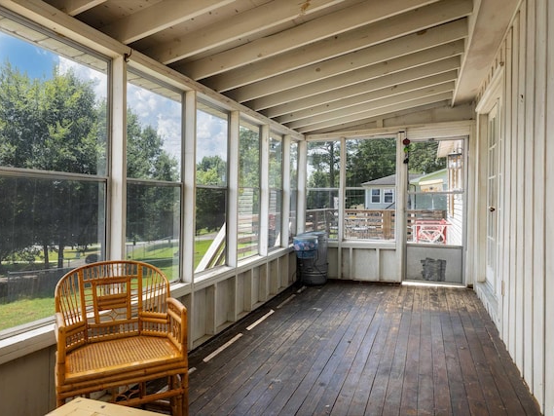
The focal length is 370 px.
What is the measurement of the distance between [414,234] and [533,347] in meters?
3.71

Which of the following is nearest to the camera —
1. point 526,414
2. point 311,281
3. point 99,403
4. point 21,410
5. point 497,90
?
point 99,403

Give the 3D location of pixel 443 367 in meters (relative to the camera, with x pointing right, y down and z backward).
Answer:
(1.36, 1.30, -3.05)

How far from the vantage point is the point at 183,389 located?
1919 millimetres

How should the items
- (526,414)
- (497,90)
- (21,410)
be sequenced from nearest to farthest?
(21,410) → (526,414) → (497,90)

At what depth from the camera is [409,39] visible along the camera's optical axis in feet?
11.7

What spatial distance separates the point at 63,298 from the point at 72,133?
3.38 feet

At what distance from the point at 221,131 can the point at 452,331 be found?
10.7 feet

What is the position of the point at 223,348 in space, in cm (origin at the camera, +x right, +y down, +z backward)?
(-50, 130, -340)

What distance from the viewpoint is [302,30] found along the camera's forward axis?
3025mm

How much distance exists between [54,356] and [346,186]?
16.8ft

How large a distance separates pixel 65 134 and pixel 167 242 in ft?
4.14

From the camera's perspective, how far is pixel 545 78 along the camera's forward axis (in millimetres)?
2259

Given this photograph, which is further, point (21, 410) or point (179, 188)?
point (179, 188)

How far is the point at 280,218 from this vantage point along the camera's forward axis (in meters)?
5.84

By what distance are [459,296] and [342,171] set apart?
2.62m

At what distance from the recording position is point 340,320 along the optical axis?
4.30m

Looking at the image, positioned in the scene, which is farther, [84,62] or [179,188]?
[179,188]

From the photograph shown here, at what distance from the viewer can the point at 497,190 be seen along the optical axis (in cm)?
452

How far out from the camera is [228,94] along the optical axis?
4064mm

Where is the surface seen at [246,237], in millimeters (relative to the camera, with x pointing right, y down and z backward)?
(-383, 368, -4640)

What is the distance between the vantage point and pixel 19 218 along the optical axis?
2.01m
